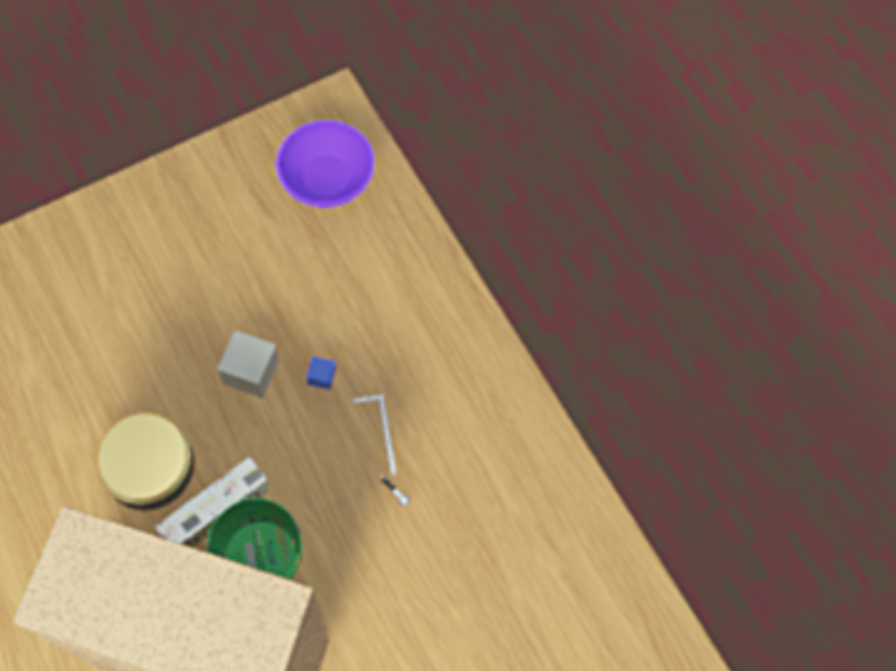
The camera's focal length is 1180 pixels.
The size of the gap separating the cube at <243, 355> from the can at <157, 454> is 6.0 centimeters.
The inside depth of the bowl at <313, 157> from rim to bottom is 2.6 centimeters.
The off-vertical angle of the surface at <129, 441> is 90 degrees.
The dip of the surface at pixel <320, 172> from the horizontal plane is 1 degree.
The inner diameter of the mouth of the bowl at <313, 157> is 9.0 centimeters.
